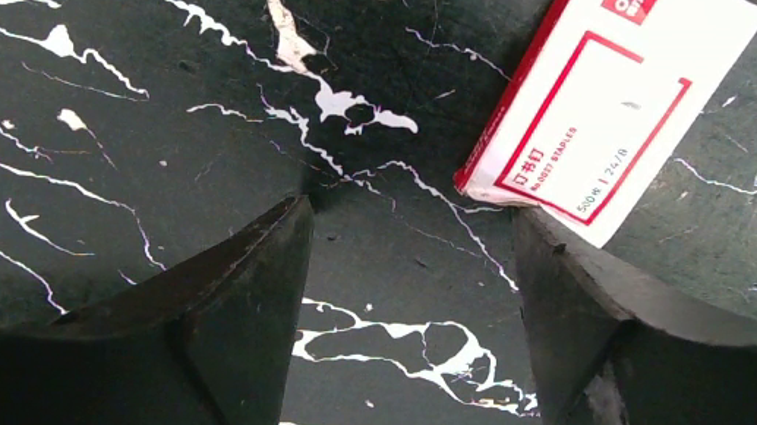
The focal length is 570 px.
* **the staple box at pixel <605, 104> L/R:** Right.
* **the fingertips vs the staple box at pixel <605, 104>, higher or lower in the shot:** Lower.
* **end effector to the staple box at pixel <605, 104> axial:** 0.6 cm.
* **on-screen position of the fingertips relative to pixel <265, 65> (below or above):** Below.
